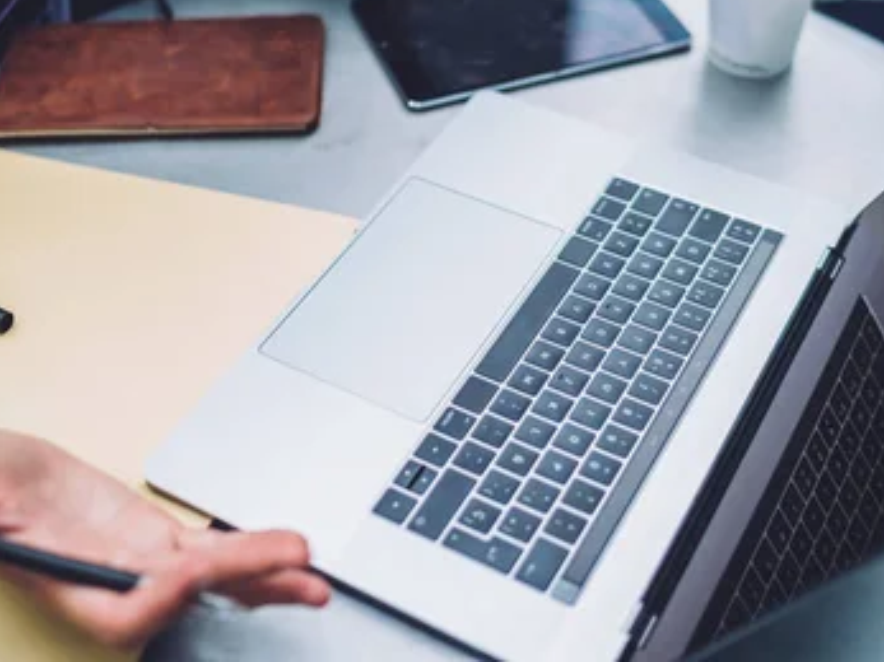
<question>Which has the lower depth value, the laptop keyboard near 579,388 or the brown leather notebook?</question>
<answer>Closer: the laptop keyboard</answer>
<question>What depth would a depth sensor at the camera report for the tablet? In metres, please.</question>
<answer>Looks like 1.28 metres.</answer>
